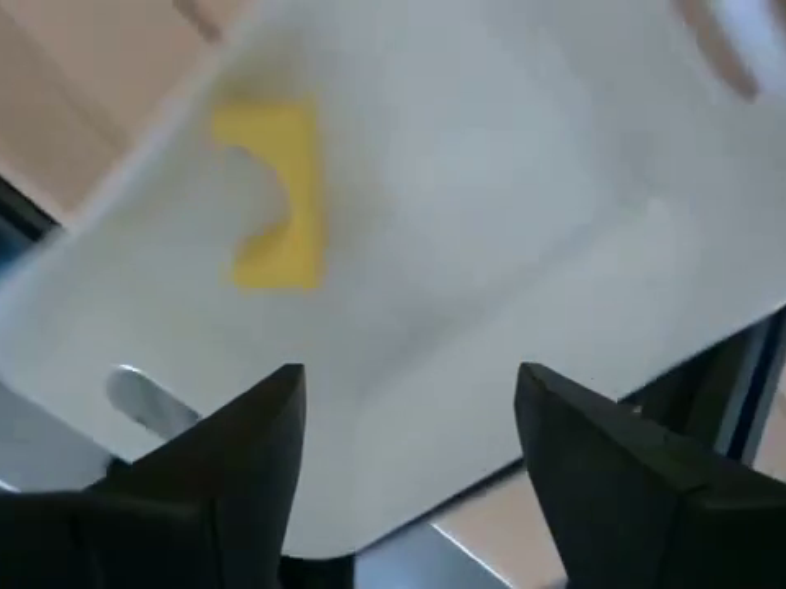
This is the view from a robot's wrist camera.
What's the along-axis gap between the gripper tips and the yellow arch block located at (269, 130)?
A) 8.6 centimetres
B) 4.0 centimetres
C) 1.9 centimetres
A
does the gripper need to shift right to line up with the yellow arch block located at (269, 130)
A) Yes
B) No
B
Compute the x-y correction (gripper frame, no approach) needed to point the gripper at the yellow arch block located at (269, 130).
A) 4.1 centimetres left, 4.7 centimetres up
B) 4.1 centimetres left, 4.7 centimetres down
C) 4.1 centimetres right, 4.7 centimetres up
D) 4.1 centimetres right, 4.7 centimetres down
A
